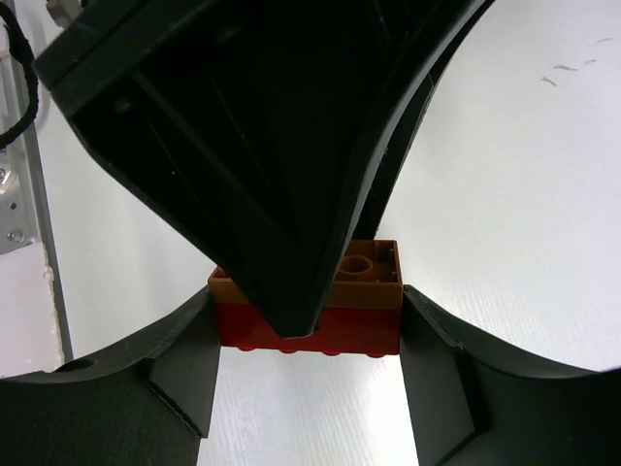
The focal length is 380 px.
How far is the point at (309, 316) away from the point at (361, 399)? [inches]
Approximately 9.1 in.
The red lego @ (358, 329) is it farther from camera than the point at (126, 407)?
Yes.
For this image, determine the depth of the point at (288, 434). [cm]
Approximately 30.4 cm.
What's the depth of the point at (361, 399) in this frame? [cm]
Approximately 30.1 cm.
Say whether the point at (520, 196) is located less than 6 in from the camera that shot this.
No.
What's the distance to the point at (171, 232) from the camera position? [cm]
Approximately 33.9 cm.
